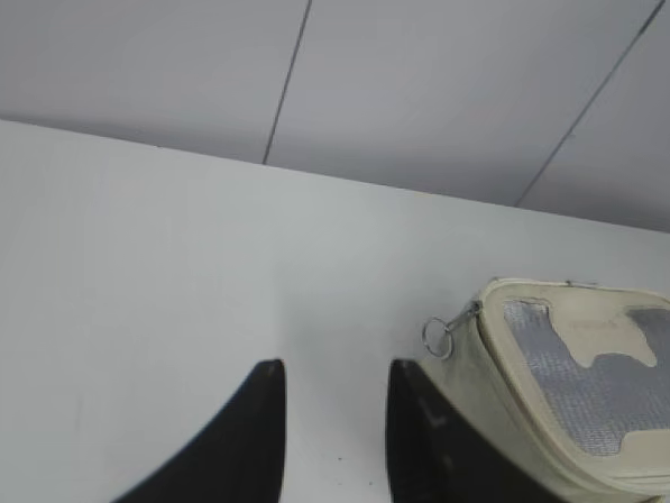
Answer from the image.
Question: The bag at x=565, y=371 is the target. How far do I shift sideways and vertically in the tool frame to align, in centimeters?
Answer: right by 15.9, then down by 13.7

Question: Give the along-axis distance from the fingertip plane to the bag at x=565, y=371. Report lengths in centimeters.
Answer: 22.1

